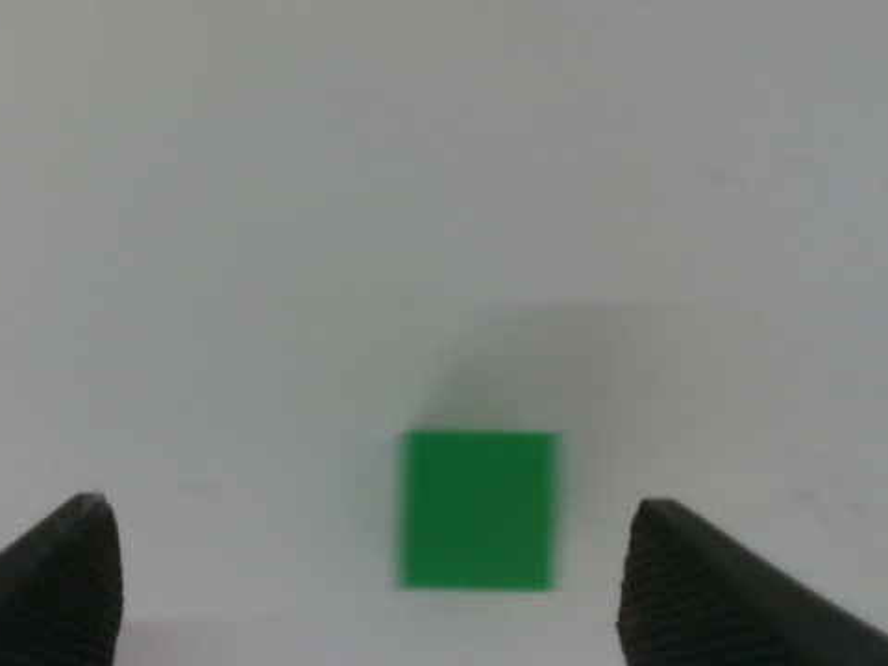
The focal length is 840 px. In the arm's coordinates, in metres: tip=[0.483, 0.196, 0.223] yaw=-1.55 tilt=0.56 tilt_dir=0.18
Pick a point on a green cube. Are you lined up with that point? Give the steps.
Green cube: at (478, 509)
Going straight down, the gripper lands at: (396, 520)
Error right in the image ≈ 0.027 m
Error up in the image ≈ 0.005 m
Image right, in the arm's axes = (cos(yaw), sin(yaw)) = (cos(-1.55), sin(-1.55)) = (0.021, -1.000)
Image up, in the arm's axes = (-sin(yaw), cos(yaw)) = (1.000, 0.021)
Move = error right · image right + error up · image up = 0.027 · (0.021, -1.000) + 0.005 · (1.000, 0.021) = (0.006, -0.027) m
Target = tip + move = (0.483, 0.196) + (0.006, -0.027) = (0.489, 0.169) m
Length of the move = √(0.006² + (-0.027)²) = 0.028 m
Lined up (within 0.02 m)? 0.028 ≥ 0.02, so no
